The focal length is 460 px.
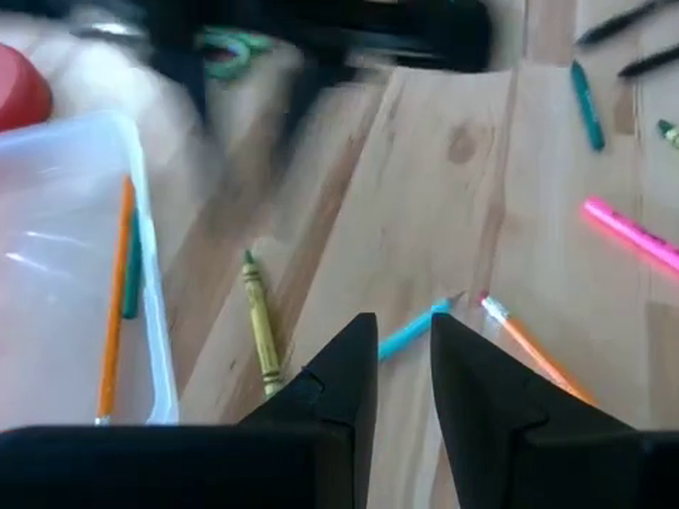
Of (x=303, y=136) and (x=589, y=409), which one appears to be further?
(x=303, y=136)

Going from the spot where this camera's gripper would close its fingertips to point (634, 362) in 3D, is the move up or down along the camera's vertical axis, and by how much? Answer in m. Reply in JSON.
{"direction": "down", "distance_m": 0.035}

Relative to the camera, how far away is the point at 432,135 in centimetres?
32.0

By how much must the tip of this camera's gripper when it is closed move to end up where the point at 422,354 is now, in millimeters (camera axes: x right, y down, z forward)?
(27, 33, 131)

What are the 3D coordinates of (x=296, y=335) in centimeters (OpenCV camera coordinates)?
(-2.3, 4.4, 25.2)

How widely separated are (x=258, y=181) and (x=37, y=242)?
0.144 meters

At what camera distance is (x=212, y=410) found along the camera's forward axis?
0.769 ft

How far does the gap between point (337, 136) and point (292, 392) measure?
28.0 centimetres

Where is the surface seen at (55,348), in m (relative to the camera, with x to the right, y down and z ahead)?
(-0.156, 0.052, 0.260)

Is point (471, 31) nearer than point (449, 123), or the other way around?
point (471, 31)

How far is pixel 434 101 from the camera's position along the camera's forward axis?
1.111 feet

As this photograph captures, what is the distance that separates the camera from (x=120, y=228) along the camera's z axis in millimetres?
298

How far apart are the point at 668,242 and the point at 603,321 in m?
0.072

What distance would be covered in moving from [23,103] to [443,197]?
0.313 meters

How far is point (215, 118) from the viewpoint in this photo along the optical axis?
13.77 inches

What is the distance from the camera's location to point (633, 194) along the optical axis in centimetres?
27.8

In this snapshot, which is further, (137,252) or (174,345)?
(137,252)

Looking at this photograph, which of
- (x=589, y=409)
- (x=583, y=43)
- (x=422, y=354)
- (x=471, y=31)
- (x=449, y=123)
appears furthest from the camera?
(x=583, y=43)

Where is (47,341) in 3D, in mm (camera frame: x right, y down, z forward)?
(-163, 49, 264)

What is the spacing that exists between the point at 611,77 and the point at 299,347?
0.308 meters

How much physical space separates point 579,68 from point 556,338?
8.74 inches

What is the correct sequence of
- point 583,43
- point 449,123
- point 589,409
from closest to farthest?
point 589,409
point 449,123
point 583,43

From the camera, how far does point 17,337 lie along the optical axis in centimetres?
26.6

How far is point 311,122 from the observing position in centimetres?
33.8

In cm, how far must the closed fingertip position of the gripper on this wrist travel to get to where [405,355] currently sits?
13.7

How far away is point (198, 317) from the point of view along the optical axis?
0.263m

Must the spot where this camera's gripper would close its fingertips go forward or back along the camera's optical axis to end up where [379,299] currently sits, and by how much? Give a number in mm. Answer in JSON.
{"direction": "forward", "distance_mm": 149}
